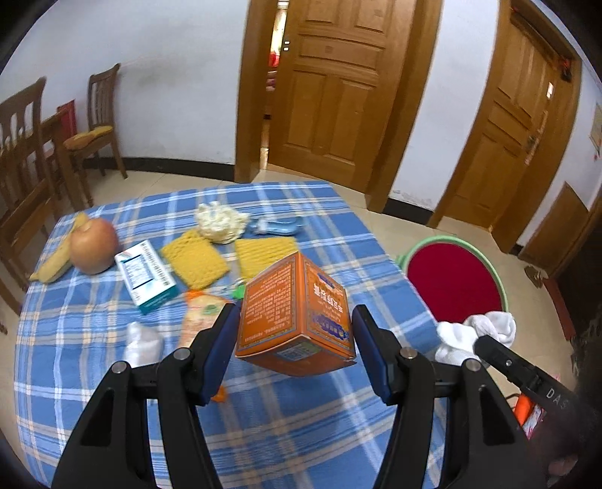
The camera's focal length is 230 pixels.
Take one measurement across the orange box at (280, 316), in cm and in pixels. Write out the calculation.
Actual size: about 5.7 cm
Edge pixels: (239, 322), (348, 308)
Size in the image = sqrt((348 - 239)^2 + (322 - 308)^2) = 110 px
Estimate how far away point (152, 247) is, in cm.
24.3
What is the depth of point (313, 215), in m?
0.366
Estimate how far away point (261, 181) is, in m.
1.521
